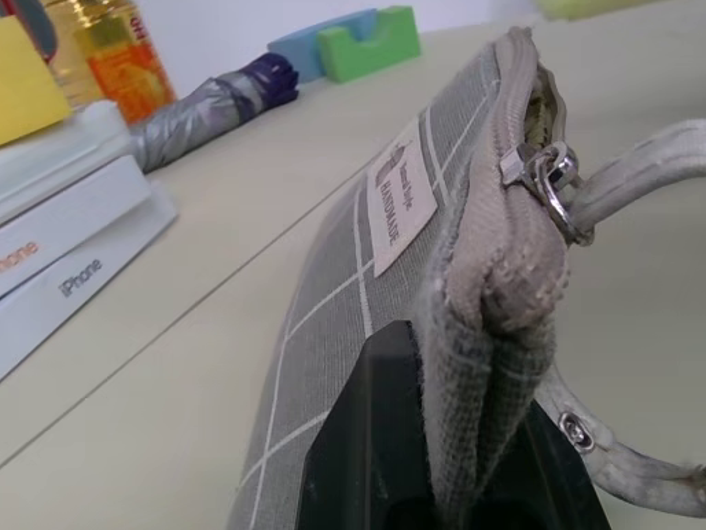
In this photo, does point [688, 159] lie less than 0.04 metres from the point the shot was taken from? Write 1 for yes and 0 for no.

0

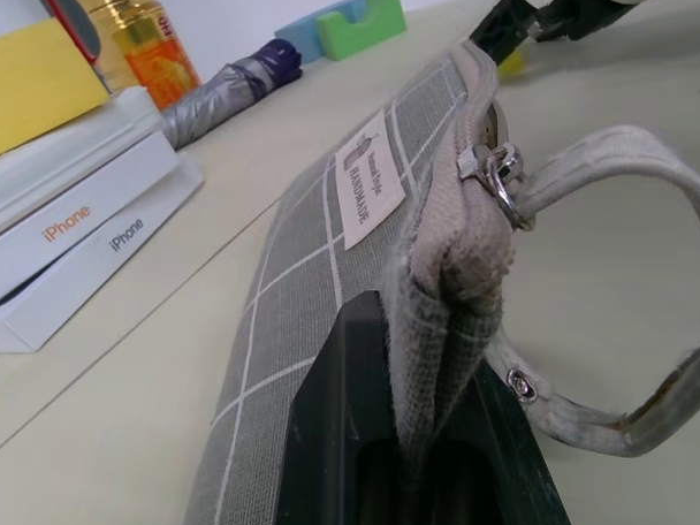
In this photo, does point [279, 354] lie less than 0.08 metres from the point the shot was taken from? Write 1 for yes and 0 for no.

0

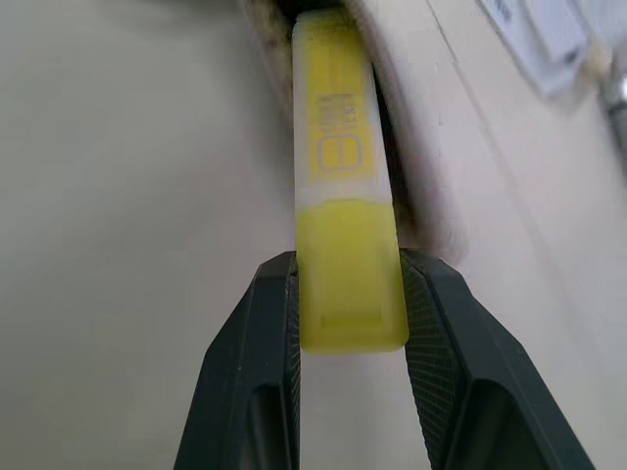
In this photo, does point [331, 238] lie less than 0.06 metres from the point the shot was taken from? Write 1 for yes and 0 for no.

0

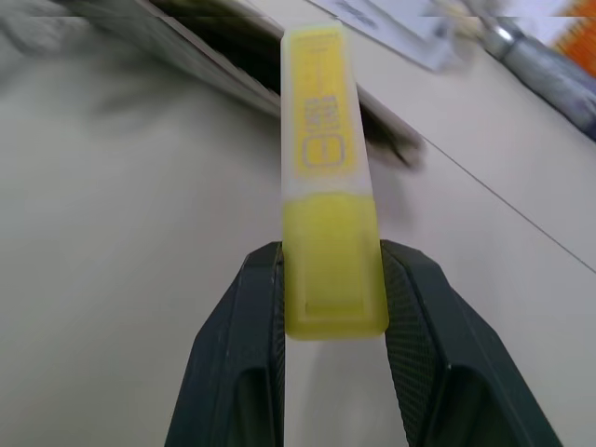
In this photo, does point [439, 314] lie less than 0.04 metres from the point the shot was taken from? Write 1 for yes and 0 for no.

0

